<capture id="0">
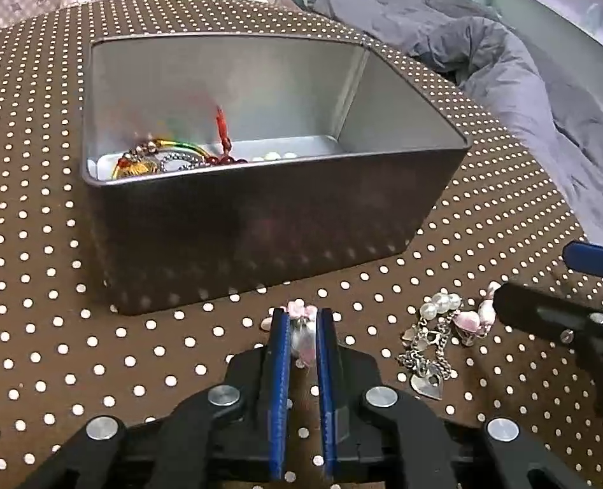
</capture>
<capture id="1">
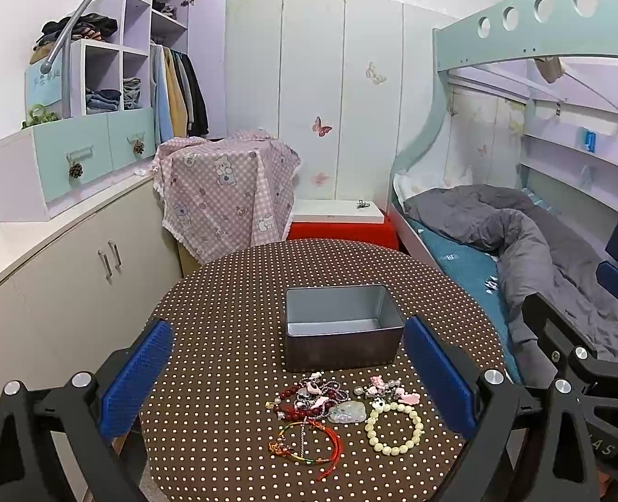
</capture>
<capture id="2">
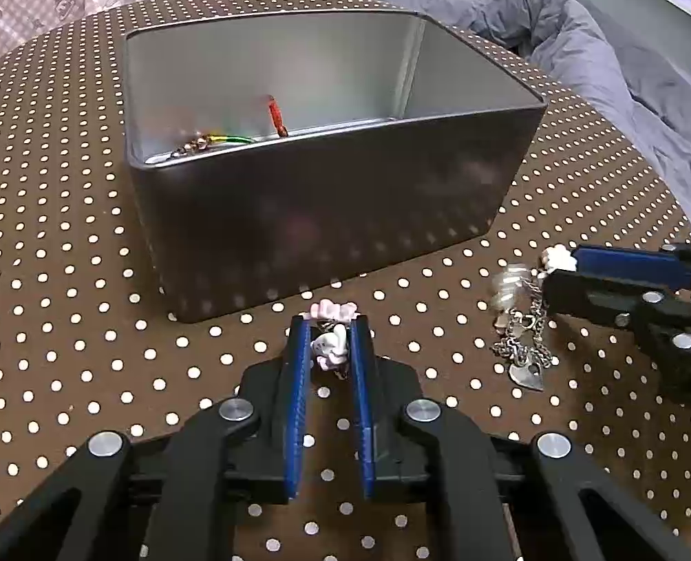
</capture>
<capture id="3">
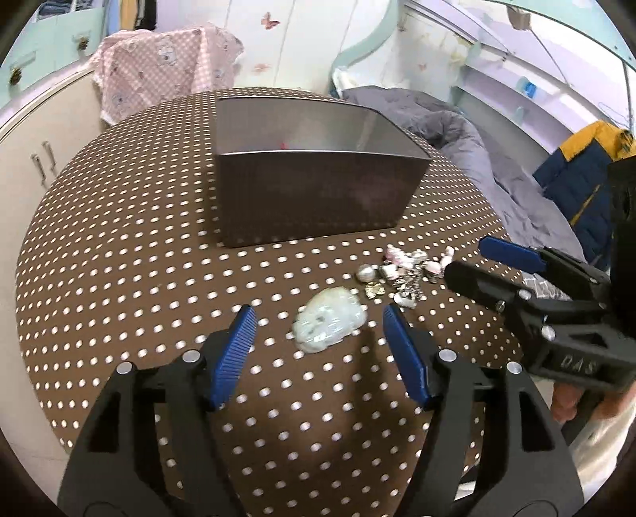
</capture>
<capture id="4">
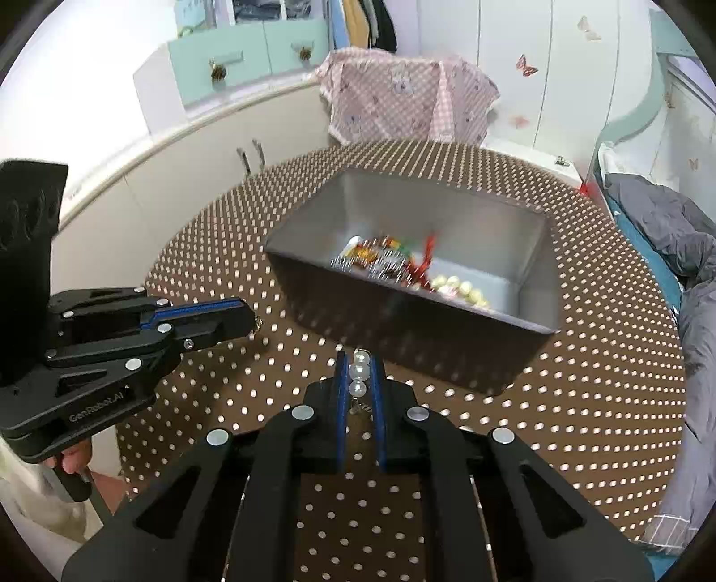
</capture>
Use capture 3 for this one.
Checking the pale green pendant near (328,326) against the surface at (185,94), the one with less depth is the pale green pendant near (328,326).
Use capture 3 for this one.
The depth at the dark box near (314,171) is 0.13 m.
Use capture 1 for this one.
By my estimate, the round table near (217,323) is 0.41 m from the camera.
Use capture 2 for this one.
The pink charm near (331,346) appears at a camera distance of 0.12 m.
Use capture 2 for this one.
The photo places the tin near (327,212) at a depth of 0.12 m.
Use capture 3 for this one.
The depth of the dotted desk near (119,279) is 0.11 m.
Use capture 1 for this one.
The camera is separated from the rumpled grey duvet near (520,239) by 0.92 m.
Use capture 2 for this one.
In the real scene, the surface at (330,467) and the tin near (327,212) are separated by 0.08 m, point to point.
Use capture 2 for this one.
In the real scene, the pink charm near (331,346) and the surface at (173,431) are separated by 0.05 m, point to point.
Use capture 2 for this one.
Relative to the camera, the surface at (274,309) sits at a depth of 0.15 m.
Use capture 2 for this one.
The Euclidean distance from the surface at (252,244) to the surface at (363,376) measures 0.05 m.
